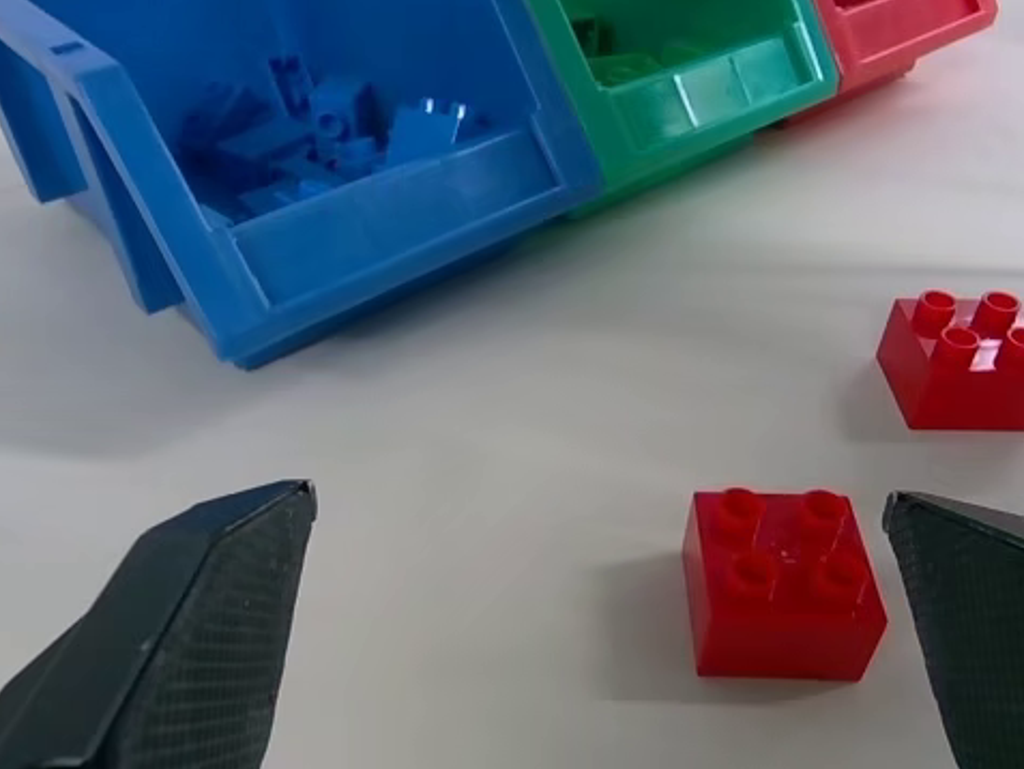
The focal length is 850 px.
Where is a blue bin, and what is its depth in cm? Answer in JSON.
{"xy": [297, 132], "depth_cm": 29.5}
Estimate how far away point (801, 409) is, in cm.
21.8
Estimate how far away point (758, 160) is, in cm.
32.1
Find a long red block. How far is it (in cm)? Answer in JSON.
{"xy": [784, 598], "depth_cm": 15.3}
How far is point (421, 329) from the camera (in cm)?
24.5
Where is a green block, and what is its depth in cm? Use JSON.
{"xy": [741, 61], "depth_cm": 29.1}
